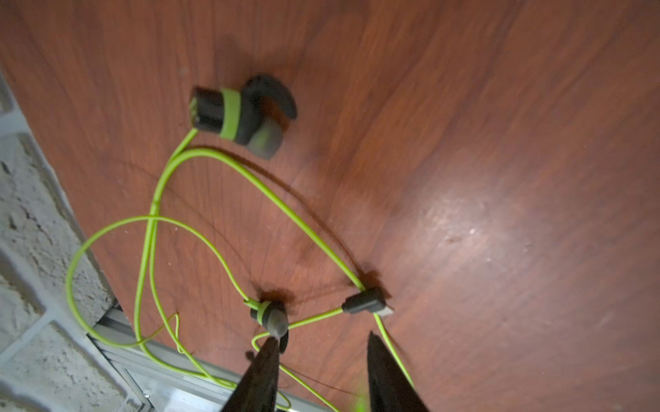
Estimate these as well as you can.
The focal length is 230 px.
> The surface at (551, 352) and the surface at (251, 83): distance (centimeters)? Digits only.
17.0
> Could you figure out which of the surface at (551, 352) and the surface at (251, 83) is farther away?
surface at (551, 352)
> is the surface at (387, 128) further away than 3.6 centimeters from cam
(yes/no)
Yes
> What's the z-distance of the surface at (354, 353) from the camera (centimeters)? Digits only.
15.7
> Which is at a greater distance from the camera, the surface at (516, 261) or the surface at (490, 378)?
surface at (490, 378)
